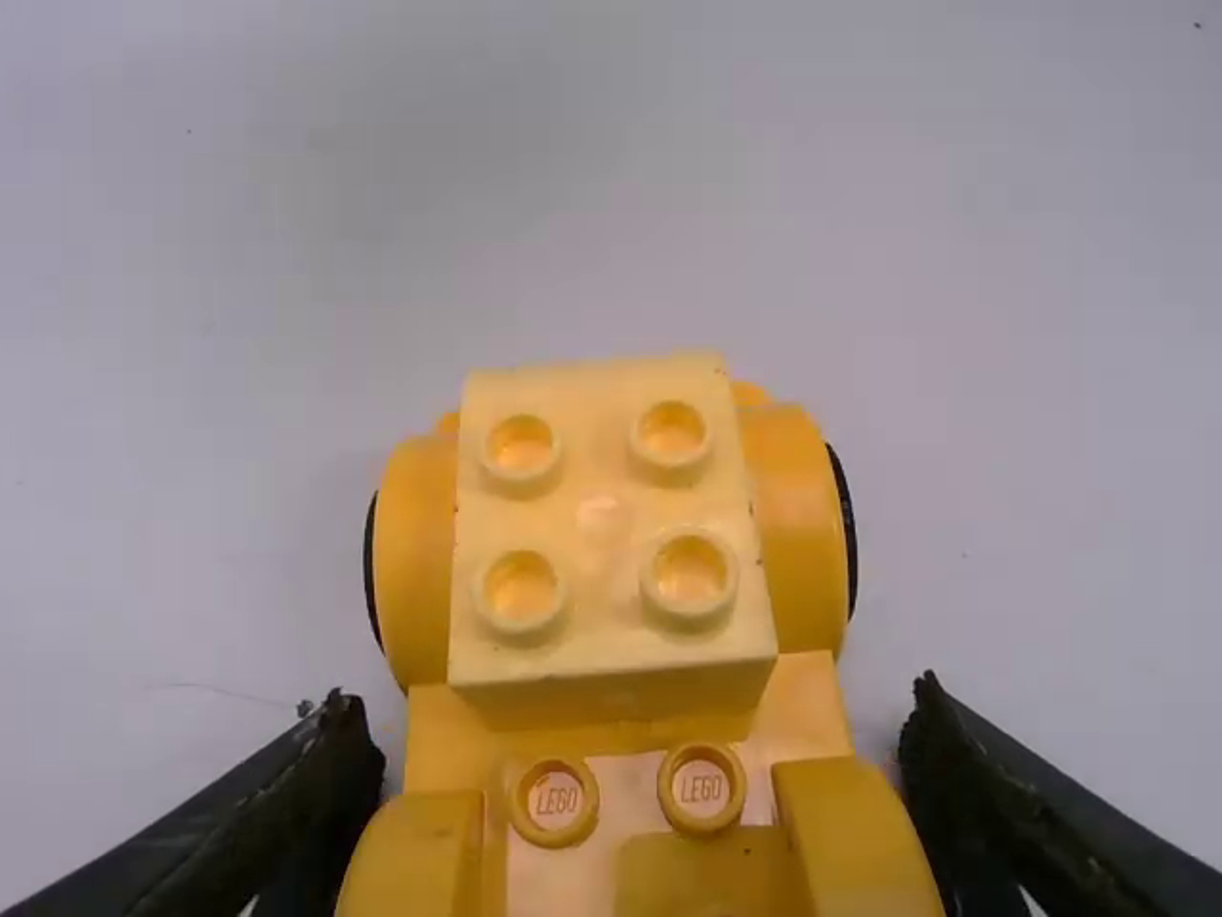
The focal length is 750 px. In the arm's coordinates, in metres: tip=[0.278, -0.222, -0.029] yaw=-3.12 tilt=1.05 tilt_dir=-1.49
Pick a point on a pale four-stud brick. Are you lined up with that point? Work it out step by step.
Pale four-stud brick: at (602, 512)
Where the gripper would land if lowered straight down: (631, 736)
Offset right in the image: about 0.000 m
Offset up in the image: about 0.015 m
Image right, in the arm's axes = (cos(yaw), sin(yaw)) = (cos(-3.12), sin(-3.12)) = (-1.000, -0.022)
Image up, in the arm's axes = (-sin(yaw), cos(yaw)) = (0.022, -1.000)
Move = offset right * image right + offset up * image up = 0.000 * (-1.000, -0.022) + 0.015 * (0.022, -1.000) = (0.000, -0.015) m
Target = tip + move = (0.278, -0.222) + (0.000, -0.015) = (0.278, -0.237) m
Length of the move = sqrt(0.000^2 + (-0.015)^2) = 0.015 m
Lined up (within 0.02 m)? 0.015 < 0.02, so yes
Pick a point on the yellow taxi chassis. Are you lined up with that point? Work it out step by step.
Yellow taxi chassis: at (800, 516)
Where the gripper would land if lowered straight down: (631, 736)
Offset right in the image: about 0.022 m
Offset up in the image: about 0.020 m
Image right, in the arm's axes = (cos(yaw), sin(yaw)) = (cos(-3.12), sin(-3.12)) = (-1.000, -0.022)
Image up, in the arm's axes = (-sin(yaw), cos(yaw)) = (0.022, -1.000)
Move = offset right * image right + offset up * image up = 0.022 * (-1.000, -0.022) + 0.020 * (0.022, -1.000) = (-0.022, -0.020) m
Target = tip + move = (0.278, -0.222) + (-0.022, -0.020) = (0.256, -0.242) m
Length of the move = sqrt((-0.022)^2 + (-0.020)^2) = 0.030 m
Lined up (within 0.02 m)? 0.030 >= 0.02, so no
